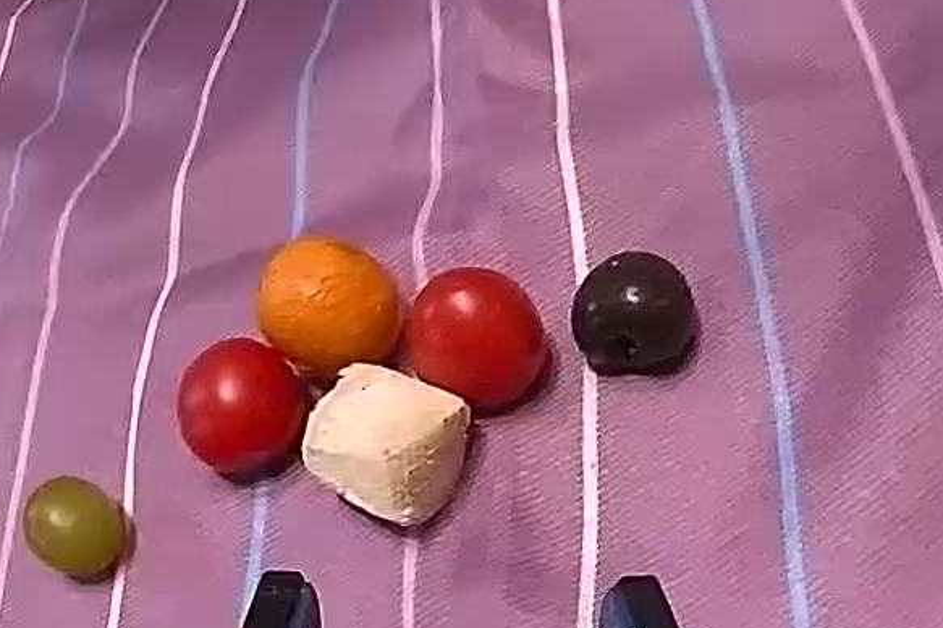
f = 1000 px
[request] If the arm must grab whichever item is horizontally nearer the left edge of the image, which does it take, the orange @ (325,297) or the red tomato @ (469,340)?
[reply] The orange
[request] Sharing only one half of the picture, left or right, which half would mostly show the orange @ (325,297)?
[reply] Left
